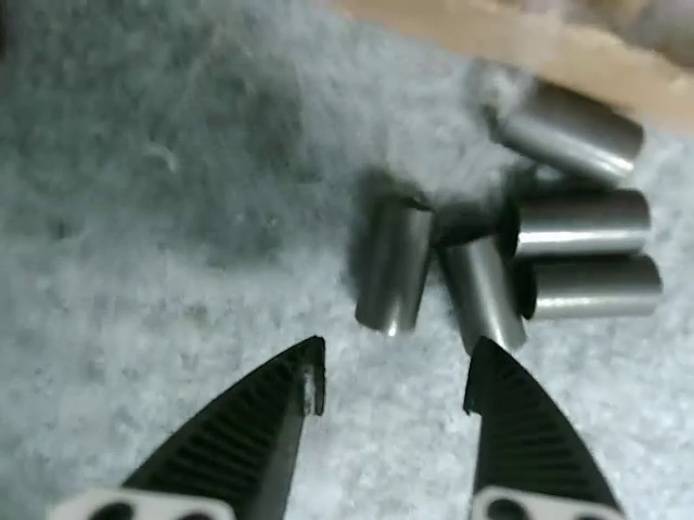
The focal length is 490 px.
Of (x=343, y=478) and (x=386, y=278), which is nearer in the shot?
(x=386, y=278)

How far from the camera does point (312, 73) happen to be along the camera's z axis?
13.1 centimetres

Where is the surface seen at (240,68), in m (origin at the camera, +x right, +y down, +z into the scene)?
(-0.032, -0.051, 0.130)

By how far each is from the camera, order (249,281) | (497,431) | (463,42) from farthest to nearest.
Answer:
(249,281) → (463,42) → (497,431)

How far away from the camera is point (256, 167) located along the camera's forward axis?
0.446 ft

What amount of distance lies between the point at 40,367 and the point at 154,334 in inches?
1.47

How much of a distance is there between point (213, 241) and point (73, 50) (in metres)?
0.06

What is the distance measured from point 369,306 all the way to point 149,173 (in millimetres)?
71

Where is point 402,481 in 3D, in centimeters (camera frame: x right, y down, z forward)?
(1.4, 7.3, 16.2)

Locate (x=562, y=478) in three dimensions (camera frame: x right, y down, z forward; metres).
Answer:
(0.033, 0.036, 0.081)

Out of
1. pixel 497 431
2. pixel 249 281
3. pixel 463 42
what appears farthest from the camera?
pixel 249 281

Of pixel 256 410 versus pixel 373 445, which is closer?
pixel 256 410

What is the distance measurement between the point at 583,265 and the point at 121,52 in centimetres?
13.6

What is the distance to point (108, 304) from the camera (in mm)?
144

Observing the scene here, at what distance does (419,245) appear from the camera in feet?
0.43

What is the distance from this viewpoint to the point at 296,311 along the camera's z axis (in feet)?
0.48

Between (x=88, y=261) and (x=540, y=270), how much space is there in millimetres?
127

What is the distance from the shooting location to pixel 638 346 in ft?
0.50

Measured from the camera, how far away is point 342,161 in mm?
136

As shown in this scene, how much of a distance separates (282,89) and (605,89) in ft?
0.27

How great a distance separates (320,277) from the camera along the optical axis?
0.472ft

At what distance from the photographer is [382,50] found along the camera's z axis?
0.428 feet

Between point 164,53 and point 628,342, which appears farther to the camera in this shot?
point 628,342
